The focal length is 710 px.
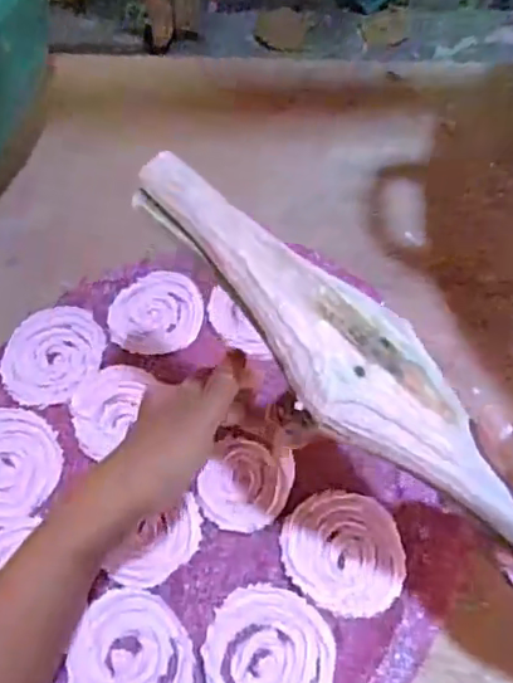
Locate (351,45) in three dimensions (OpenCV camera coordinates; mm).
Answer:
(116, -362, 854)

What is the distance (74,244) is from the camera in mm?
630

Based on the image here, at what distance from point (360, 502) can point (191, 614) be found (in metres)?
0.13

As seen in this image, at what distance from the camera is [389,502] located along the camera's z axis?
49.1 cm

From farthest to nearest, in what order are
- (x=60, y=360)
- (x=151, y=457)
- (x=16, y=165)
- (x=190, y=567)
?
(x=16, y=165) > (x=60, y=360) > (x=190, y=567) > (x=151, y=457)

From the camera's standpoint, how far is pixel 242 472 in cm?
48.9

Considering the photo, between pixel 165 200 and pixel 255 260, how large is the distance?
0.06 m

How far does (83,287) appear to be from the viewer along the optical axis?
0.57 meters

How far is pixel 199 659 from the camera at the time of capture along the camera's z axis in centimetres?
44.3

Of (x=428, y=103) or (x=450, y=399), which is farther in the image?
(x=428, y=103)

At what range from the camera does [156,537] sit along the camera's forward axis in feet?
1.55

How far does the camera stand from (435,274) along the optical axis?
0.61 metres

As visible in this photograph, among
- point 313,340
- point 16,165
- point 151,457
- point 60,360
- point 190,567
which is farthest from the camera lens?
point 16,165

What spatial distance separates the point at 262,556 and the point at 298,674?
0.235 feet

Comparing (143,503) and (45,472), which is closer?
(143,503)

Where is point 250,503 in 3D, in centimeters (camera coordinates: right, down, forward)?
(-0.4, 10.8, 48.3)

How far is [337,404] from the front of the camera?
1.120 feet

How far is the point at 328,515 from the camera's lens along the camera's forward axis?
19.17 inches

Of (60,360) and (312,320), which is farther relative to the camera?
(60,360)

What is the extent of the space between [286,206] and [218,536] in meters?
0.32

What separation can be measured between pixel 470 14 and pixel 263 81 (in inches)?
12.00

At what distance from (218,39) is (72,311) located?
45.5 centimetres

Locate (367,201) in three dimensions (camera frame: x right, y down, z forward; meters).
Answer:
(0.099, -0.125, 0.634)
